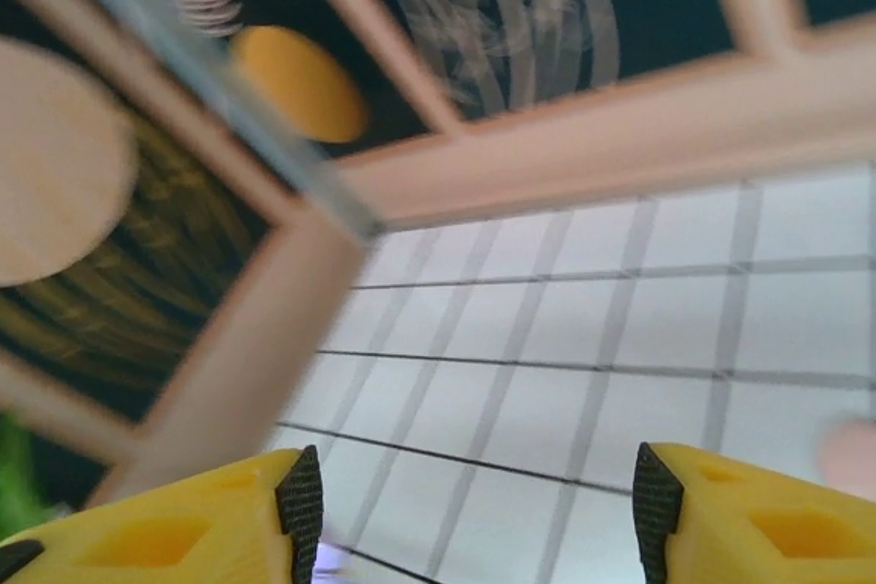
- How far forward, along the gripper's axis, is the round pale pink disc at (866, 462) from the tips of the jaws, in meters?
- 0.198 meters.
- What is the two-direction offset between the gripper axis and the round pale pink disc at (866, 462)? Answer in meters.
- 0.238 meters right, 0.198 meters down.
